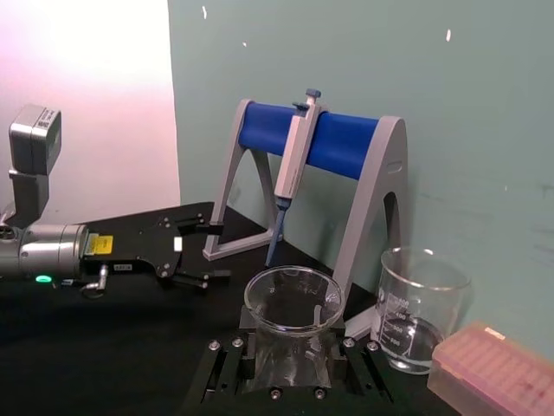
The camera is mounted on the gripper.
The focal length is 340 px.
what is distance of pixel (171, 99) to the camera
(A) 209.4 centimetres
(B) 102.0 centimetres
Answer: B
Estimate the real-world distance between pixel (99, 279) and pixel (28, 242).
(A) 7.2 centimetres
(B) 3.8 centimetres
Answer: A
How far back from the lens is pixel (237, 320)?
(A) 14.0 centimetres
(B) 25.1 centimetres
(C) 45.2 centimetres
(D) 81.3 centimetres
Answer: C
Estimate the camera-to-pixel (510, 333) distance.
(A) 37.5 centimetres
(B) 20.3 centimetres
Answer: A
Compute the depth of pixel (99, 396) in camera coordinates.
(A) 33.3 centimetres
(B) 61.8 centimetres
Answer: A
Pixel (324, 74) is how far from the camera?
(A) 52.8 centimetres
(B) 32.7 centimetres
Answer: A
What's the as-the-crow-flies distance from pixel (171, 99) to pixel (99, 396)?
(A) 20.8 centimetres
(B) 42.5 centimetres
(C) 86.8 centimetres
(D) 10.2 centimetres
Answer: C
